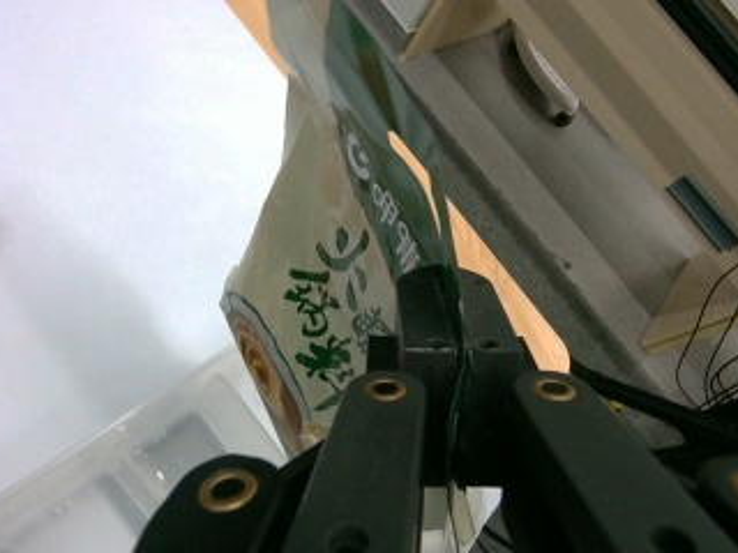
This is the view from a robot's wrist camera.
more distant: the spot at (199, 97) or the spot at (695, 38) ... The spot at (695, 38)
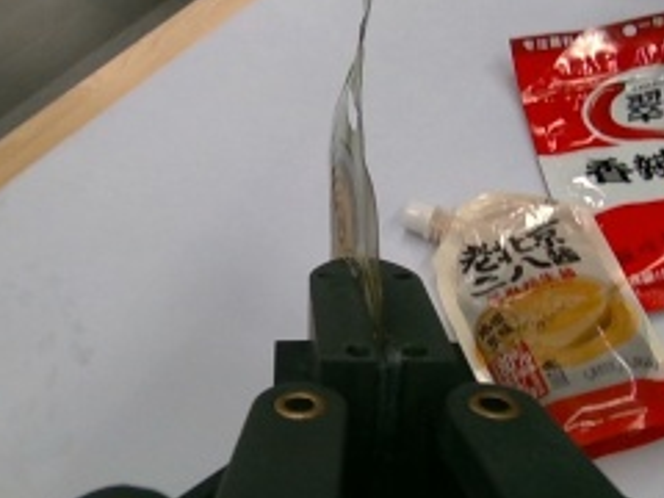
more distant: the spot at (236, 153) or the spot at (651, 178) ... The spot at (236, 153)
